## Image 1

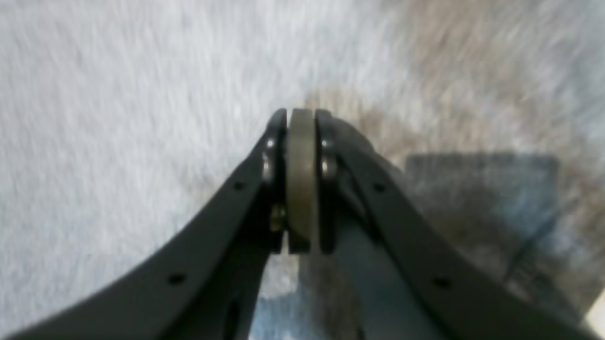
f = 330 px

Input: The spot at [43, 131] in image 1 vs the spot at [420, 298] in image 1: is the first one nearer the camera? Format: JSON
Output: {"answer": false}
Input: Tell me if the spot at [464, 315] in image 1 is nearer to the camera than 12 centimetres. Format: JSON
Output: {"answer": true}
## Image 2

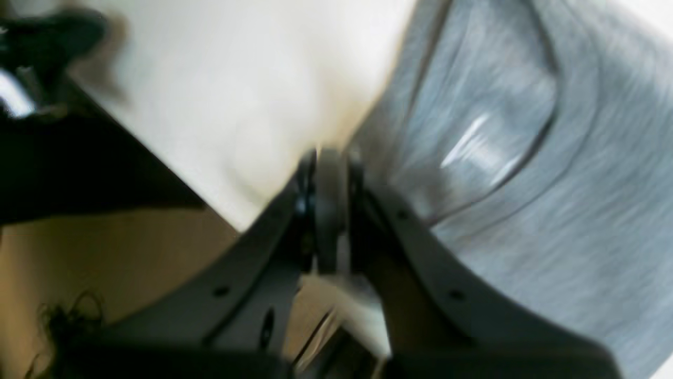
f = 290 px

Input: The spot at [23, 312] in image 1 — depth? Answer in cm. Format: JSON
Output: {"answer_cm": 19.8}
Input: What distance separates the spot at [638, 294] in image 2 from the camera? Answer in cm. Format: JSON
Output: {"answer_cm": 15.1}
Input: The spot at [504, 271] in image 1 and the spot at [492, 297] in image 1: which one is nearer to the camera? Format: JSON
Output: {"answer": "spot at [492, 297] in image 1"}
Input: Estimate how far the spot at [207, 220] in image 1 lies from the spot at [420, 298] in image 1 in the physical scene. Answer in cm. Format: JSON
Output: {"answer_cm": 4.5}
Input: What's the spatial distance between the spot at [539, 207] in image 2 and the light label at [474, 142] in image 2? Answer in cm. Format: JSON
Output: {"answer_cm": 5.3}
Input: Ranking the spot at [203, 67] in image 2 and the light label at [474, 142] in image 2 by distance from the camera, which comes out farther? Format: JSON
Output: {"answer": "spot at [203, 67] in image 2"}
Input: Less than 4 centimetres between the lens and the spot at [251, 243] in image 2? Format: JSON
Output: {"answer": false}
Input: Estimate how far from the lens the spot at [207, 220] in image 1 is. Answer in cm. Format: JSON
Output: {"answer_cm": 7.3}
